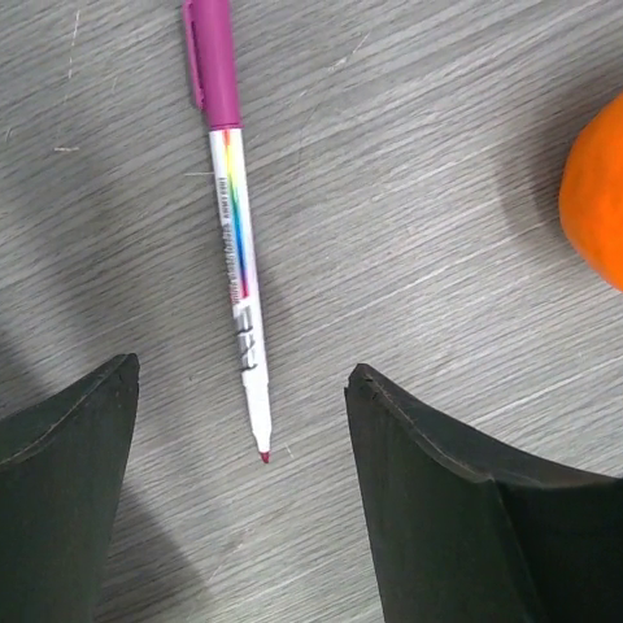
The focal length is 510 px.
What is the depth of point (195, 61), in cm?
16.4
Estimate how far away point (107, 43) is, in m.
0.164
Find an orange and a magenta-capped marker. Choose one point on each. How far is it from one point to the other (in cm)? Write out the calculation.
Orange: at (613, 178), depth: about 14.7 cm
Magenta-capped marker: at (209, 33), depth: about 15.8 cm
Offset in the image plane: about 12.8 cm
Depth offset = 15.8 - 14.7 = 1.1 cm
Straight-line distance = sqrt(offset in the image plane^2 + depth offset^2) = sqrt(12.8^2 + 1.1^2) = 12.8 cm
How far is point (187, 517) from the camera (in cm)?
21.2
